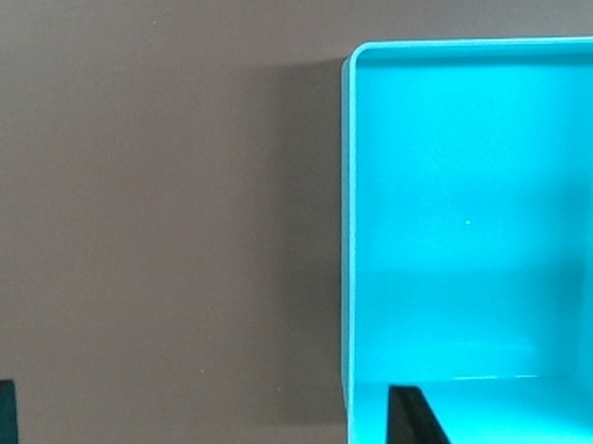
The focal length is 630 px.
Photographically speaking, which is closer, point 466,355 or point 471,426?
point 471,426

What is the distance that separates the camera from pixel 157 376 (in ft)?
1.910

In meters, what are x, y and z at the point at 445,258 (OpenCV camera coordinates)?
(0.130, 0.031, 0.576)

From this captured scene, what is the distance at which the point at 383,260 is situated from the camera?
57.3cm

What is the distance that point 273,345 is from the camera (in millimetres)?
583

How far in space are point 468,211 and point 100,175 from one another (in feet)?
1.054

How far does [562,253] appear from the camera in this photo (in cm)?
58.1

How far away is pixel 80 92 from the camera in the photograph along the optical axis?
51.4 cm

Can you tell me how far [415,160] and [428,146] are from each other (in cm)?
1.7

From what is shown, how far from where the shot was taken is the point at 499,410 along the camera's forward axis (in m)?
0.559

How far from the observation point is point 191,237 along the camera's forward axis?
1.813 ft

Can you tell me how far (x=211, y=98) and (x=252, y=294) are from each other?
0.177m

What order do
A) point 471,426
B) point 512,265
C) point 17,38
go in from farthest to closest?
point 512,265, point 471,426, point 17,38

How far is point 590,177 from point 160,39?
388 mm

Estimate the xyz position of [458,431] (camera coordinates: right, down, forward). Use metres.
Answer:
(0.127, 0.166, 0.528)

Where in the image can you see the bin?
(513, 49)

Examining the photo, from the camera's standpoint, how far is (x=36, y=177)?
529mm
